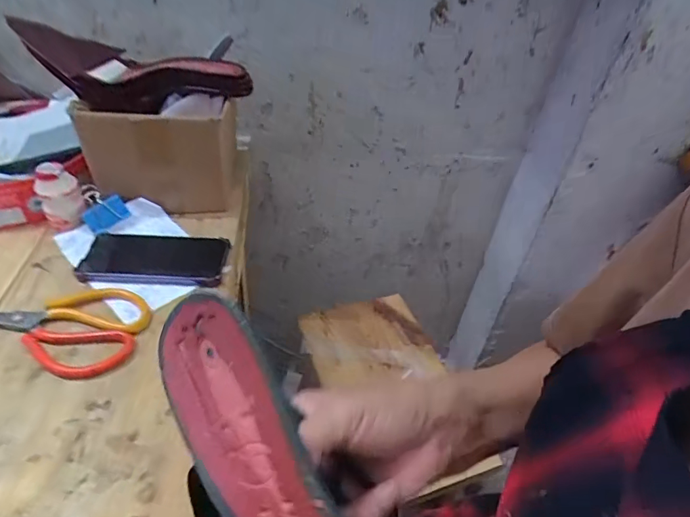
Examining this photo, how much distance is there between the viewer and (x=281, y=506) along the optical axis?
0.158 metres

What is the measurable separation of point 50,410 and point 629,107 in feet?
2.686

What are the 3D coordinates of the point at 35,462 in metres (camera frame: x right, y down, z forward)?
(-0.254, 0.167, 0.370)

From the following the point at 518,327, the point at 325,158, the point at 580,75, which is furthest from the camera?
the point at 518,327

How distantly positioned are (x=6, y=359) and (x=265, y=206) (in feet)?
1.853

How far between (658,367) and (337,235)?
0.802 meters

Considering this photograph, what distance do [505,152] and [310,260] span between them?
472 mm

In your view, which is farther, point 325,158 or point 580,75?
point 325,158

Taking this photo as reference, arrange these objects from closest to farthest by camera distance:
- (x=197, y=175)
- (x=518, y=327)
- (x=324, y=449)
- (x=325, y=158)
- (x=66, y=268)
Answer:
(x=324, y=449) < (x=66, y=268) < (x=197, y=175) < (x=325, y=158) < (x=518, y=327)

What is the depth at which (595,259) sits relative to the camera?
0.873 m

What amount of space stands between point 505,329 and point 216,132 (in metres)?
0.749

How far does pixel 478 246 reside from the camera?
100.9cm

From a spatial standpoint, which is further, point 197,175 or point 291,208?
point 291,208

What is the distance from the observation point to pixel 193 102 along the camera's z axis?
624mm

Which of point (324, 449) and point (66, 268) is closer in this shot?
point (324, 449)

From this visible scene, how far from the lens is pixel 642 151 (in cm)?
72.4

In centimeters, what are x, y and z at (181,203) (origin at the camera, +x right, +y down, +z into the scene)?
(-22.9, -7.8, 63.4)

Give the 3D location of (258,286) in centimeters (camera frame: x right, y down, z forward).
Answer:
(-20.3, 6.6, 106.8)

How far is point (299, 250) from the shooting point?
1008mm

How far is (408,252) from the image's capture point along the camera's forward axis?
39.90 inches

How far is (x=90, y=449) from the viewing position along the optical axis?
1.254ft

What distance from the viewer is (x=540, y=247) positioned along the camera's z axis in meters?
0.848

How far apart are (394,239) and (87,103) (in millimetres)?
622
